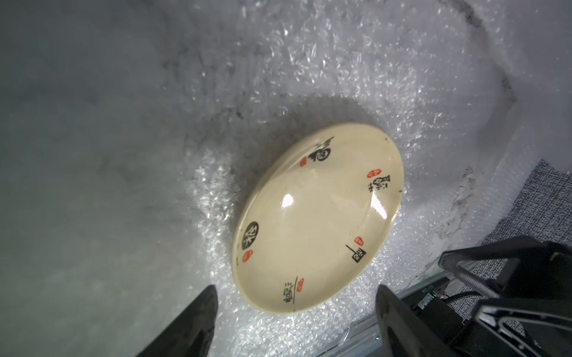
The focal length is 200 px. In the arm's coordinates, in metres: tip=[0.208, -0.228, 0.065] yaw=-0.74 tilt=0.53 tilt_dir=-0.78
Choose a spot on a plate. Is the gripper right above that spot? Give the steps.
Plate: at (315, 222)
Spot straight below the gripper: (257, 236)
Offset right in the image ≈ 0.048 m
Offset up in the image ≈ -0.009 m, after correcting for the viewing angle (in raw pixels, the point is above the landing spot)
Image right, in the arm's axes = (cos(yaw), sin(yaw)) = (cos(-0.74), sin(-0.74)) = (0.738, -0.674)
Image up, in the arm's axes = (-sin(yaw), cos(yaw)) = (0.674, 0.738)
Move = offset right × image right + offset up × image up = 0.048 × (0.738, -0.674) + (-0.009) × (0.674, 0.738) = (0.029, -0.039) m
Target = tip + move = (0.208, -0.228) + (0.029, -0.039) = (0.237, -0.267) m
Distance to move = √(0.029² + (-0.039)²) = 0.049 m
Lined up (within 0.02 m)? 0.049 ≥ 0.02, so no
